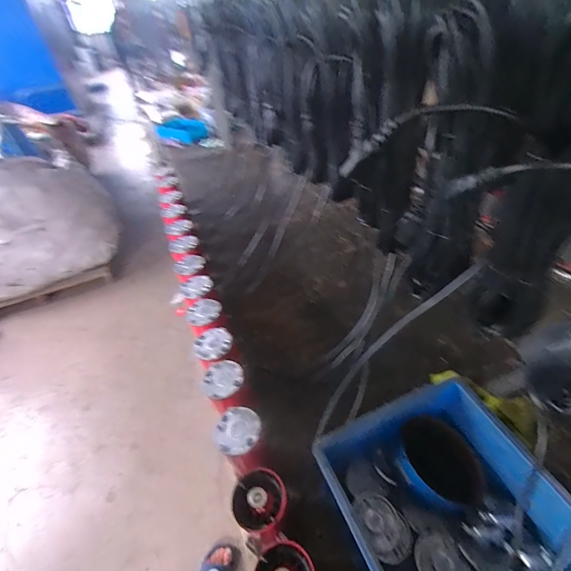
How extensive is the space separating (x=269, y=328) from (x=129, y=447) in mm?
1141

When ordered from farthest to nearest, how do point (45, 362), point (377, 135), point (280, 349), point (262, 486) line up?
point (45, 362)
point (280, 349)
point (262, 486)
point (377, 135)

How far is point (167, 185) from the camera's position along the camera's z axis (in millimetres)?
1279

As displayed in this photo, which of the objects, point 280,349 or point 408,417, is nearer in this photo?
point 408,417

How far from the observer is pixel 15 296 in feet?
7.254

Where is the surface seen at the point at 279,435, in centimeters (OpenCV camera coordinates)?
(-1.1, 30.3, 64.8)

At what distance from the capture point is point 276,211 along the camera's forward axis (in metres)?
0.931

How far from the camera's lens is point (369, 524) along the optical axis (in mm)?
528

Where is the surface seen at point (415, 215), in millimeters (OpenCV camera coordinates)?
(146, -78, 360)

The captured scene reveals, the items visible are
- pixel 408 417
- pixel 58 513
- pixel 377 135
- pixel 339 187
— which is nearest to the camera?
pixel 377 135

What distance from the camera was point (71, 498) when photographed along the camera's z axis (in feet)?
4.647

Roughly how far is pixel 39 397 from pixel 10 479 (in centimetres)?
43.7

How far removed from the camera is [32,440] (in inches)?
62.25

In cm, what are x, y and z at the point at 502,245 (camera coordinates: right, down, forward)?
(23.0, -4.2, 33.9)

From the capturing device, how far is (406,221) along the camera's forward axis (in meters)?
0.374

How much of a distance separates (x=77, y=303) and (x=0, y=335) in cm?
46.6

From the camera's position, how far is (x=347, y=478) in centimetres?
58.9

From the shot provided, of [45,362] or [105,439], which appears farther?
[45,362]

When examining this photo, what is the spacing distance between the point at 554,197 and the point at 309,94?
0.489 m

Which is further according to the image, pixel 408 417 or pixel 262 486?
pixel 408 417

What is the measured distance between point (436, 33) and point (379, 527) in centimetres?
67.3

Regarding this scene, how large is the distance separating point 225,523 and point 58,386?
4.139 ft

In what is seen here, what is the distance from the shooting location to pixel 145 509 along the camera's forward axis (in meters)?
1.329
